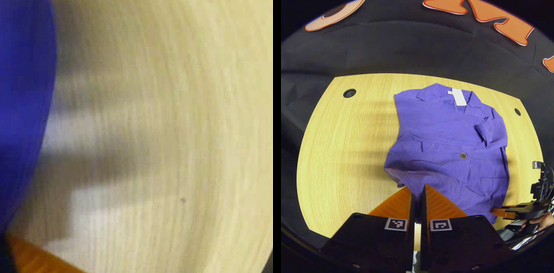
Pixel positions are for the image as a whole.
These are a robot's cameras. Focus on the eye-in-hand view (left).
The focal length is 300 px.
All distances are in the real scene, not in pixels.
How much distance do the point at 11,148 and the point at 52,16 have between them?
0.076 m

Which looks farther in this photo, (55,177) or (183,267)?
(183,267)

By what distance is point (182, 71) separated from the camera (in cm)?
16.4

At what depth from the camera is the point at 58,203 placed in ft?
0.471

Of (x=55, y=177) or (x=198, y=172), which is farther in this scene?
(x=198, y=172)

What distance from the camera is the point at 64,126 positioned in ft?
0.454

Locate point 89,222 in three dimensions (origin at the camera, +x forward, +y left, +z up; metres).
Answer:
(0.151, 0.021, -0.050)

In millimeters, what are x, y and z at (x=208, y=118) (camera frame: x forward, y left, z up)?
(174, -45, 10)

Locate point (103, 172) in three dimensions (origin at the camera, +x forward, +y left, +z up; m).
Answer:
(0.150, 0.016, -0.020)

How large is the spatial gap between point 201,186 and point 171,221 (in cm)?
2.8

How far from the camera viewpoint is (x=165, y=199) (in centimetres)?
16.6

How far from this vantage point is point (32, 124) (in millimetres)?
130

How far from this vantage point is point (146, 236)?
16.5 cm

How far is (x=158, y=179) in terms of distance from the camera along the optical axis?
16.3cm

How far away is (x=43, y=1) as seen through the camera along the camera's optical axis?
0.416 ft

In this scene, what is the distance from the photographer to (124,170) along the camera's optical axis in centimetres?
15.4

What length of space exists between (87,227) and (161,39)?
11.8cm

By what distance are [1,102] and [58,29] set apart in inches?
1.99

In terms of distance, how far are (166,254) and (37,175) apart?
102 mm

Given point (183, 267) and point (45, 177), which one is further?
point (183, 267)

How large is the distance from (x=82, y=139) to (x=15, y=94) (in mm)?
41
